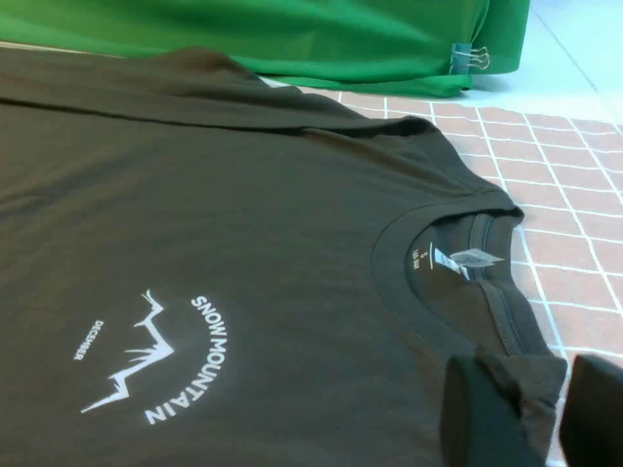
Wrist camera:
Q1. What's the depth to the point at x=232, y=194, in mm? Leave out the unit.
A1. 439

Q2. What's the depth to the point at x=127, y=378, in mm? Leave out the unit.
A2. 294

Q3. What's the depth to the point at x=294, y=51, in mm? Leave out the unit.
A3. 626

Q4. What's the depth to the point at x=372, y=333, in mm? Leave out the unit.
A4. 331

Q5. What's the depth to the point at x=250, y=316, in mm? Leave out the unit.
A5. 336

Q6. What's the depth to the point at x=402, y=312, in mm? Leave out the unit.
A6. 344

